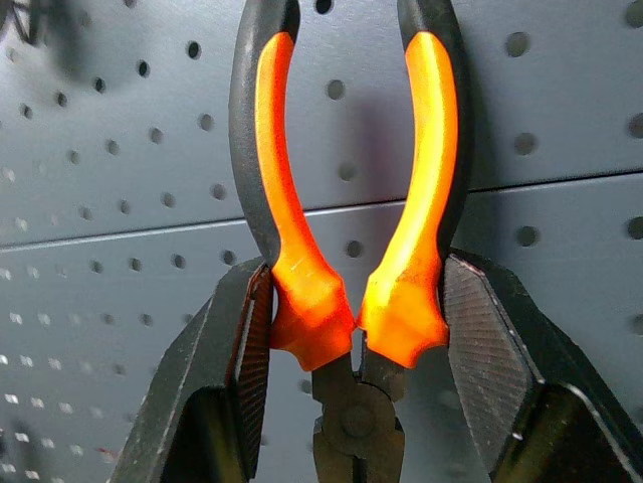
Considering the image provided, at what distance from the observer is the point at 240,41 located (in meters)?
0.084

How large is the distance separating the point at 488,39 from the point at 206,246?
12.2 centimetres

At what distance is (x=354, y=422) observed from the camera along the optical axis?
0.289 ft

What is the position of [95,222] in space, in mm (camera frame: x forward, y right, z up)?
(184, -102, 9)

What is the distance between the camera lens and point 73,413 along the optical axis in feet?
0.685

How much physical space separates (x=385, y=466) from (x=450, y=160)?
70 millimetres

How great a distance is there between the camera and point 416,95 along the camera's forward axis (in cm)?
8.6

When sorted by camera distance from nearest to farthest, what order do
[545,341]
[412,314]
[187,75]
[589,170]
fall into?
[545,341] < [412,314] < [589,170] < [187,75]

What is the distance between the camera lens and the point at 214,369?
6.1cm

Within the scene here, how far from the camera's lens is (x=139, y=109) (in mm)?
162

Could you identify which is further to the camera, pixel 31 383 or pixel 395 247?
pixel 31 383

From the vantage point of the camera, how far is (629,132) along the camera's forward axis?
0.105 metres

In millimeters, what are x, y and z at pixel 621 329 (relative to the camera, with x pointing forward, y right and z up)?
(115, 91, -26)

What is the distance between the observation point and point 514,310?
6.7 centimetres

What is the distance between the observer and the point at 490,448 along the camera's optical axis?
0.225ft

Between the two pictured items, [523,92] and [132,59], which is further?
[132,59]

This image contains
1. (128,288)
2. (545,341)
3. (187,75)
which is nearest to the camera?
(545,341)

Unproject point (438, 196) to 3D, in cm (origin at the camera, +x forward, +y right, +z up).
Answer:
(8.2, 2.6, 1.0)

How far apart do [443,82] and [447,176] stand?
0.020m

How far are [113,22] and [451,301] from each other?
0.168m

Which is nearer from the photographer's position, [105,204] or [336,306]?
[336,306]

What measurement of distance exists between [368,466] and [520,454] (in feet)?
0.123

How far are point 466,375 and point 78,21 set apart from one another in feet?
0.645
